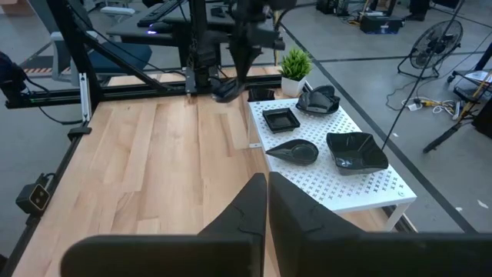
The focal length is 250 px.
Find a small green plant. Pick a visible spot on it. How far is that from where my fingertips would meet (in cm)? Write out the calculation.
Where the fingertips would meet: pixel (268, 182), depth ≈ 10.9 cm
Small green plant: pixel (296, 61), depth ≈ 81.0 cm
Ahead = object depth − fingertip depth = 81.0 − 10.9 = 70.1 cm
Right of the fingertips ≈ 16.0 cm
Down from the fingertips ≈ -27.3 cm
Straight-line distance = √(ahead² + right² + down²) = √(70.1² + 16.0² + (-27.3)²) = 76.9 cm
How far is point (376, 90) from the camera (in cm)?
268.7
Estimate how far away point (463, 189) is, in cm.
169.3
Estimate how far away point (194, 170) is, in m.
0.618
